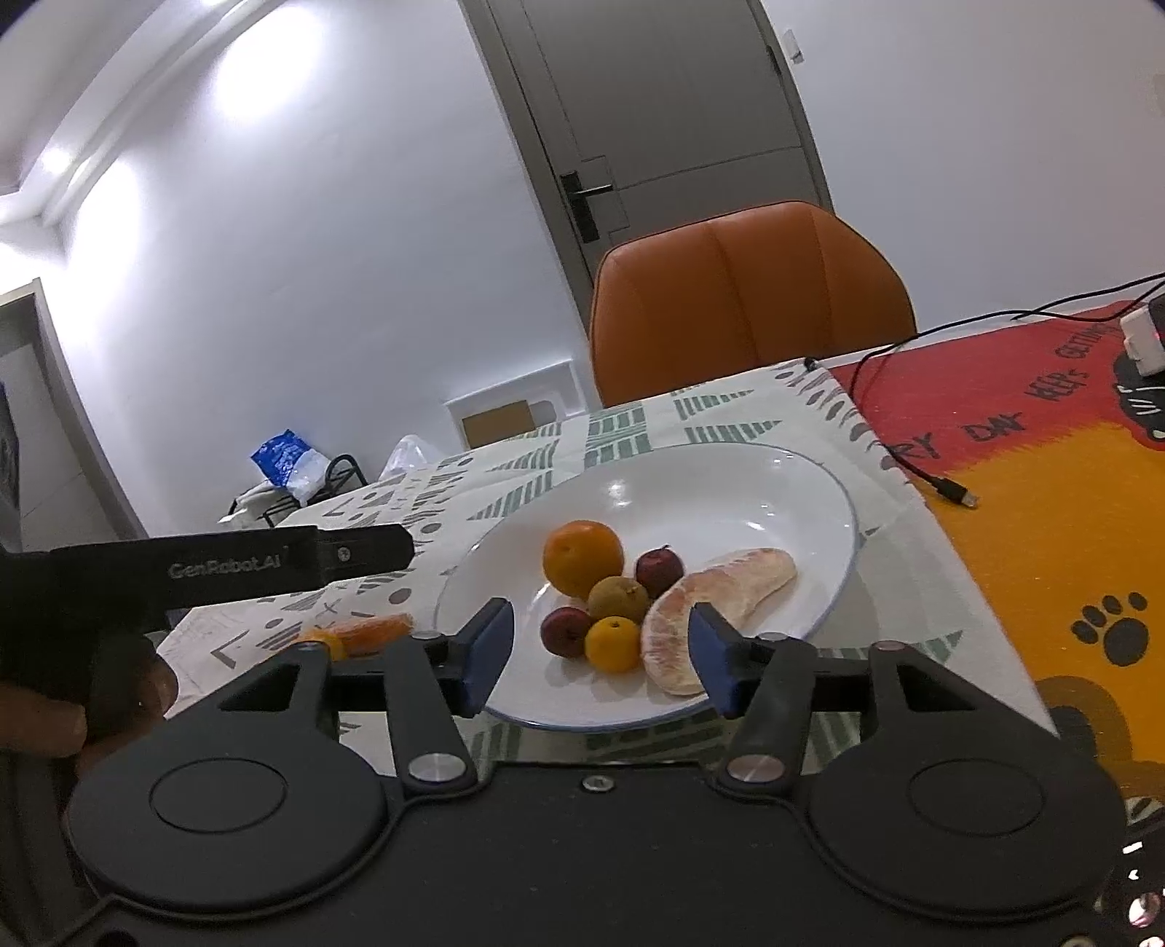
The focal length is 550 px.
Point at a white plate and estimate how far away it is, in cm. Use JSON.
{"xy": [710, 501], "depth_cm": 30.8}
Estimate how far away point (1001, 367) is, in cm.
37.1
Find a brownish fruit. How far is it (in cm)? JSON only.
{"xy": [657, 570], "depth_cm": 26.1}
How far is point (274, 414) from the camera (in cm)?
192.5
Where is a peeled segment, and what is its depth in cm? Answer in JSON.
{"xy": [742, 583], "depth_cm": 23.4}
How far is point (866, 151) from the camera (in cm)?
108.3
